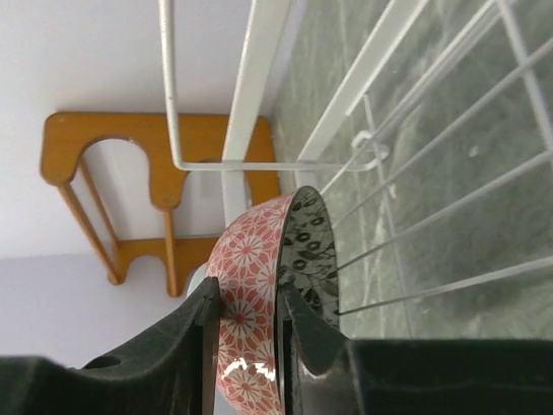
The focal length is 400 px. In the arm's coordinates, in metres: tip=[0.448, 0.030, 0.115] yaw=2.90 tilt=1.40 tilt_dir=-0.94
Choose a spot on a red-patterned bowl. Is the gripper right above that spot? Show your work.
Red-patterned bowl: pixel (283, 233)
Going straight down, the gripper lands at: (259, 285)
Offset right in the picture ≈ -0.005 m (measured parallel to the ground, though from here the point appears right of the landing spot)
Offset up in the picture ≈ 0.018 m
Picture right, in the arm's axes = (cos(yaw), sin(yaw)) = (cos(2.90), sin(2.90)) = (-0.971, 0.239)
Picture up, in the arm's axes = (-sin(yaw), cos(yaw)) = (-0.239, -0.971)
Move = offset right * picture right + offset up * picture up = -0.005 * (-0.971, 0.239) + 0.018 * (-0.239, -0.971) = (0.001, -0.019) m
Target = tip + move = (0.448, 0.030) + (0.001, -0.019) = (0.449, 0.011) m
Length of the move = sqrt(0.001^2 + (-0.019)^2) = 0.019 m
Lined up (within 0.02 m)? 0.019 < 0.02, so yes
